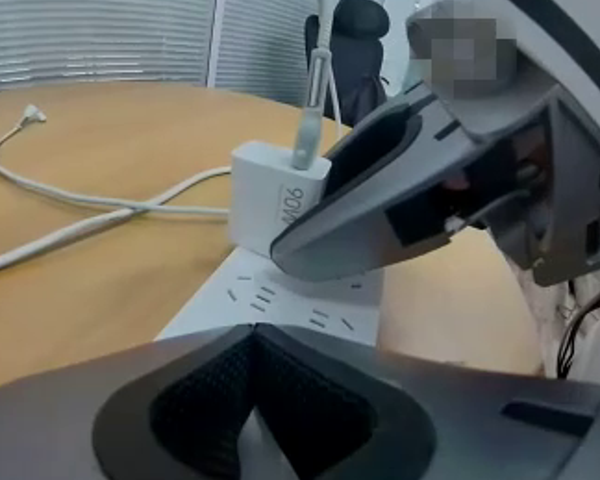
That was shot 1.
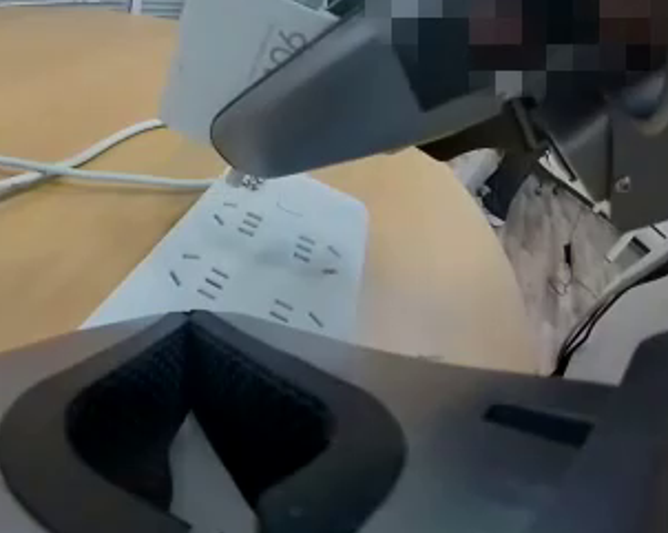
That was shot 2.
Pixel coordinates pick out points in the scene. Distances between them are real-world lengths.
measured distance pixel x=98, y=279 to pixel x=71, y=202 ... 0.057 m
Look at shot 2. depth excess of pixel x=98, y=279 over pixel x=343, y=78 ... 0.060 m
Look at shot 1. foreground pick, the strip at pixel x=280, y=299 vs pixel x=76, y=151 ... the strip at pixel x=280, y=299
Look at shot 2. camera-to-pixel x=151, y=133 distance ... 0.216 m
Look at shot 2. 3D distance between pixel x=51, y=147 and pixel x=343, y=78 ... 0.213 m
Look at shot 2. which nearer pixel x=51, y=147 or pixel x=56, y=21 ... pixel x=51, y=147
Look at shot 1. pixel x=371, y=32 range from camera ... 0.939 m
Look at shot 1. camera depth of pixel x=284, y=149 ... 0.145 m
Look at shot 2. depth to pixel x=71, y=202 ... 0.143 m
